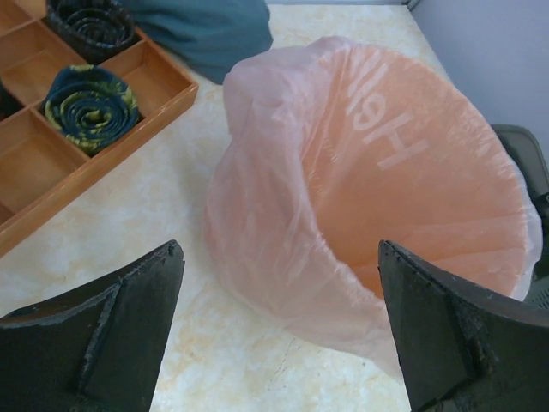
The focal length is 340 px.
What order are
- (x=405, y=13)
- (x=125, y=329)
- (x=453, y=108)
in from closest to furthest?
(x=125, y=329)
(x=453, y=108)
(x=405, y=13)

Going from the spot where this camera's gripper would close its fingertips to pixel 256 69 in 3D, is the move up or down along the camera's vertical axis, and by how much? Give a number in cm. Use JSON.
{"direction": "up", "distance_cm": 11.4}

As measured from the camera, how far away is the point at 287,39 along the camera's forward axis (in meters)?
0.610

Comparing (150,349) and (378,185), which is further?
(378,185)

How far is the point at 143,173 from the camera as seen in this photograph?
42.3 cm

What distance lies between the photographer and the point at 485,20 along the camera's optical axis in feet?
2.385

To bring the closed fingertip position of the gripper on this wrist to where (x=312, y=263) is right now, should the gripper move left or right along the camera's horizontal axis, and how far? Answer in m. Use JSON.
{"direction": "right", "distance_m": 0.020}

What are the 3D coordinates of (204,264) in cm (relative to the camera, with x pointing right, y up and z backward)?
(-9.2, -7.2, -41.4)

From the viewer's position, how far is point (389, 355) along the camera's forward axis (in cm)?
22.9

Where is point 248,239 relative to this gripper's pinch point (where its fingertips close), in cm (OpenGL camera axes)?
(-2.4, -0.5, -10.5)

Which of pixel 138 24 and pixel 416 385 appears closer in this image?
pixel 416 385

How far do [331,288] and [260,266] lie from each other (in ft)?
0.201

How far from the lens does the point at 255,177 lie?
8.97 inches

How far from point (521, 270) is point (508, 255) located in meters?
0.017

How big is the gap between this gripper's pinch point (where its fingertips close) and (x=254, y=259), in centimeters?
10.4

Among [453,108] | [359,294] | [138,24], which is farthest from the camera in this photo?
[138,24]

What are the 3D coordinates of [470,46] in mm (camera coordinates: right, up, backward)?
(444, 370, -767)

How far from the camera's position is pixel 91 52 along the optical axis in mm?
385

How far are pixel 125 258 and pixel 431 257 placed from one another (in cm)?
32.9

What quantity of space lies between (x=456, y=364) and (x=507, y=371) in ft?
0.064

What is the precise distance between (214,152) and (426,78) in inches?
11.17

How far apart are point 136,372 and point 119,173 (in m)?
0.357

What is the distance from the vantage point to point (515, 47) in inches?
27.42

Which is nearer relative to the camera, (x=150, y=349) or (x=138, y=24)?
(x=150, y=349)

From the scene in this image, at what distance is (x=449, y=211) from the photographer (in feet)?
1.081

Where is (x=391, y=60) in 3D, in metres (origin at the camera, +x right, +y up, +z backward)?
(0.100, 0.130, -0.296)

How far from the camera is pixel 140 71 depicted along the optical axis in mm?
463
